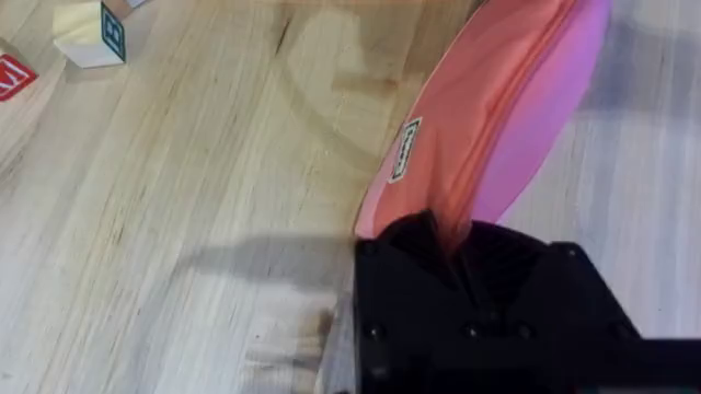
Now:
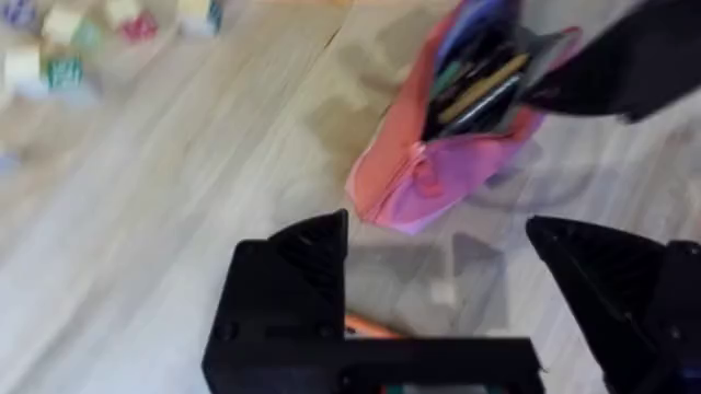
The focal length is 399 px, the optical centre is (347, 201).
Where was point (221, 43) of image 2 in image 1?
[134, 72]
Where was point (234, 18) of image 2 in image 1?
[142, 36]
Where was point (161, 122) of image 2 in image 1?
[73, 206]
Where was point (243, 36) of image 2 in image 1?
[161, 59]
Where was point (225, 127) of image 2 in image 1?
[166, 192]
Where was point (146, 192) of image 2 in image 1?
[75, 314]
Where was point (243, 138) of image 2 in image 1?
[196, 201]
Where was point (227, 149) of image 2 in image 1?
[177, 222]
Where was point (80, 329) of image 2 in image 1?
out of view
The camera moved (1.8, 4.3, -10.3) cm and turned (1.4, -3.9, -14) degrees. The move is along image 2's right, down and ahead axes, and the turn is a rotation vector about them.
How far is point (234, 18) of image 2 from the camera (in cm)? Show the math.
In image 1: (142, 36)
Lens distortion: small
With the camera's turn undone = (142, 36) rotated by (-1.4, 3.9, 14) degrees = (219, 12)
Disparity in x = 219 − 234 = -15 px
Pixels from centre = 219 − 347 = -128 px
Depth = (focal length × move right − pixels from centre × move ahead) / disparity = (399 × 1.8 − (-128) × (-10.3)) / (-15) = (718.2 − 1318.4) / (-15) = -600.2 / (-15) = 40.0 cm
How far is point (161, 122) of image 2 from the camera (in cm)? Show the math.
In image 1: (73, 206)
Lens distortion: small
With the camera's turn undone = (73, 206) rotated by (-1.4, 3.9, 14) degrees = (117, 155)
Disparity in x = 117 − 161 = -44 px
Pixels from centre = 117 − 347 = -230 px
Depth = (focal length × move right − pixels from centre × move ahead) / disparity = (399 × 1.8 − (-230) × (-10.3)) / (-44) = (718.2 − 2369) / (-44) = -1650.8 / (-44) = 37.5 cm
